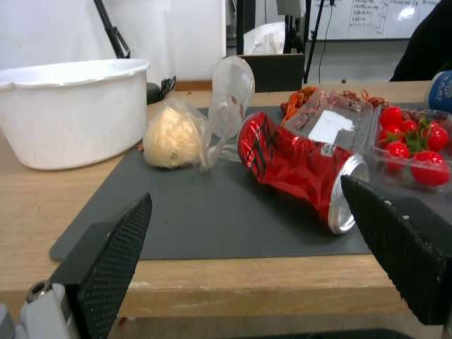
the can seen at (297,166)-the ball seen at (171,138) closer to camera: The can.
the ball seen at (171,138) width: 3.1 inches.
